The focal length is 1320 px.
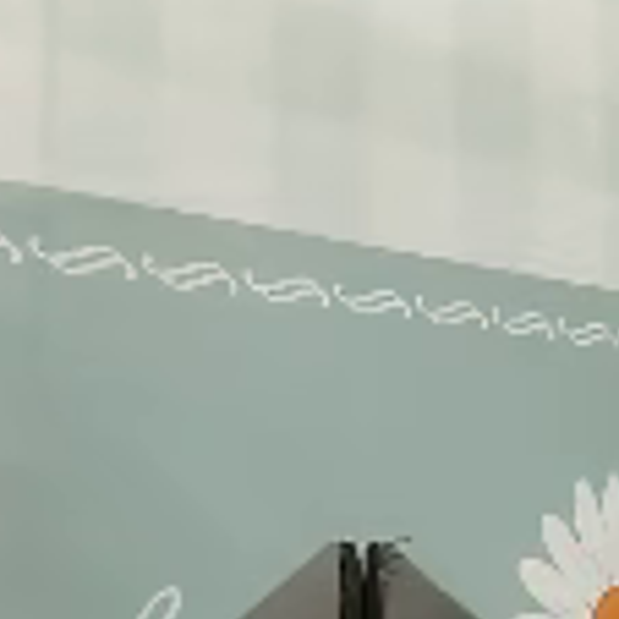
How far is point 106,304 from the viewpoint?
1.219 feet

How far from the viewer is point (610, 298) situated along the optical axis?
0.50 meters

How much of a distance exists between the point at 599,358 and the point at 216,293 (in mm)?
170

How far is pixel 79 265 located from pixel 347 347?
0.314ft

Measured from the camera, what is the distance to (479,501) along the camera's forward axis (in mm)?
446

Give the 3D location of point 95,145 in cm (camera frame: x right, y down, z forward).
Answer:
(-6.0, -4.6, 37.6)

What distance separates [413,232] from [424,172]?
2.2 cm

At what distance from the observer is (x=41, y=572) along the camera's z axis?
0.35 meters

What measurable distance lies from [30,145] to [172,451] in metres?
0.09

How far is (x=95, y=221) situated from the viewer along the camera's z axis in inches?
14.69

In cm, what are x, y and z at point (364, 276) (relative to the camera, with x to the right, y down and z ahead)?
(1.8, -1.1, 42.9)

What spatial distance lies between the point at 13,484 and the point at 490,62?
0.23m

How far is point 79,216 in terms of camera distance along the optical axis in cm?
37.0

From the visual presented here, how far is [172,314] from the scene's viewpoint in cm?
38.4

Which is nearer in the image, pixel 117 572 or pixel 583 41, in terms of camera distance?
pixel 117 572

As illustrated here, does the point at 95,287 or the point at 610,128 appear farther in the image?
the point at 610,128

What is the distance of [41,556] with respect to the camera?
34.8 centimetres

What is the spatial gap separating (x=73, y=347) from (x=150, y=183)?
5.5 cm

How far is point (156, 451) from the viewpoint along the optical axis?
0.37 m

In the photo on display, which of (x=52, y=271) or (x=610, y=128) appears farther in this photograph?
(x=610, y=128)

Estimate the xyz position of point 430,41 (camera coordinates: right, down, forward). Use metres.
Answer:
(0.042, -0.093, 0.459)
